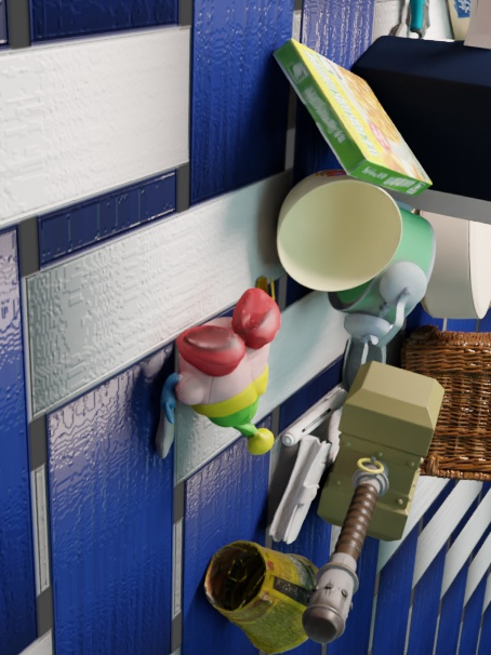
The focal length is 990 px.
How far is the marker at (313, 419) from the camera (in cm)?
109.6
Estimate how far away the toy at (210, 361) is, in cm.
82.9
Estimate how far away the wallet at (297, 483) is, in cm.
107.2
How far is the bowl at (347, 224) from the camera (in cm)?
93.5
